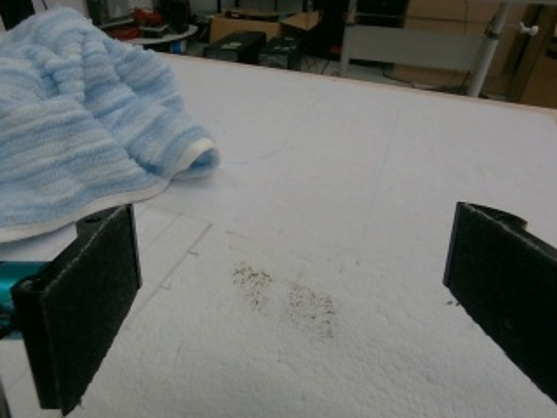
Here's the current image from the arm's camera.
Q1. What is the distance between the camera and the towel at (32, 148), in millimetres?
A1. 186 mm from the camera.

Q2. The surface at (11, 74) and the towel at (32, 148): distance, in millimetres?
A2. I'd say 40 mm.

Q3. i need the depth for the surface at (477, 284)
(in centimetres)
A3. Approximately 8.9 cm.

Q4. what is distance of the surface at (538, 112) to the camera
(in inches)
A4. The surface at (538, 112) sits about 13.9 in away.

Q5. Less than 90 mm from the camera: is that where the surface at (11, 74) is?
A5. no

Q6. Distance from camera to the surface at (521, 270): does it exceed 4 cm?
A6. yes

